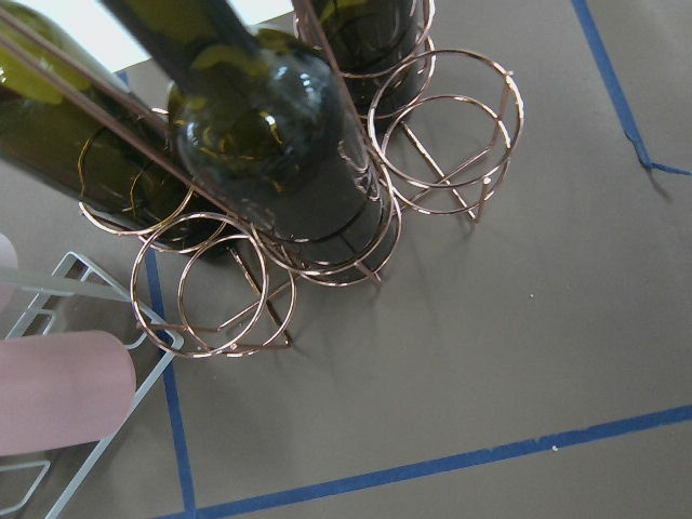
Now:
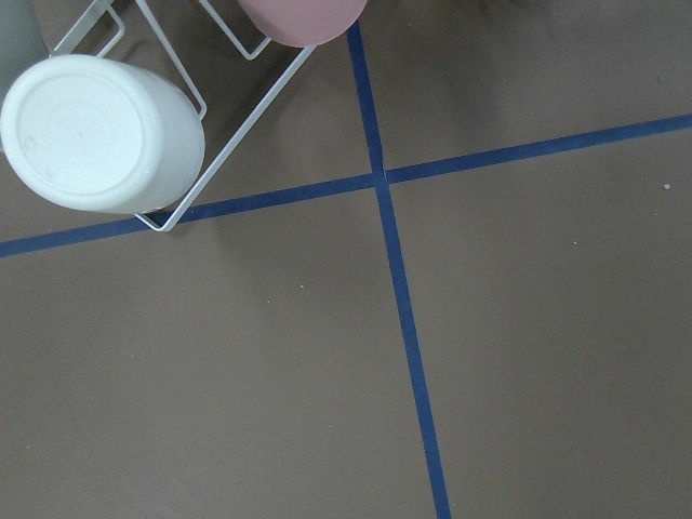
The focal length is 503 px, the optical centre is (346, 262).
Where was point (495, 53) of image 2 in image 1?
[288, 399]
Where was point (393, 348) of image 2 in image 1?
out of view
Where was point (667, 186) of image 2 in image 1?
out of view
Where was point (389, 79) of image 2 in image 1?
[199, 425]
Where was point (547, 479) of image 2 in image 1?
out of view
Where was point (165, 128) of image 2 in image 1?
out of view
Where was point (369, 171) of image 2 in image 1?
[182, 509]
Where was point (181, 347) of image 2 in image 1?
out of view
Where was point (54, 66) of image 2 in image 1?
out of view
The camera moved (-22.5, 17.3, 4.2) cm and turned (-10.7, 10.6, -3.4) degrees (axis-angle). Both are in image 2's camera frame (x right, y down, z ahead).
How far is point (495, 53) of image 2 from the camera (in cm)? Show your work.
Same point in image 1: (288, 399)
Lens distortion: small
Corrected for the turn = (288, 399) rotated by (10.7, -10.6, 3.4) degrees = (188, 299)
Parallax in x = 188 − 495 = -307 px
Pixels from centre = 188 − 346 = -158 px
Depth = (focal length × move right − pixels from centre × move ahead) / parallax = (503 × (-22.5) − (-158) × 4.2) / (-307) = (-11317.5 − (-663.6)) / (-307) = -10653.9 / (-307) = 34.7 cm
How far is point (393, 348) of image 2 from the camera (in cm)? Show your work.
Same point in image 1: out of view, so can't triangulate
Depth ≈ 35.0 cm
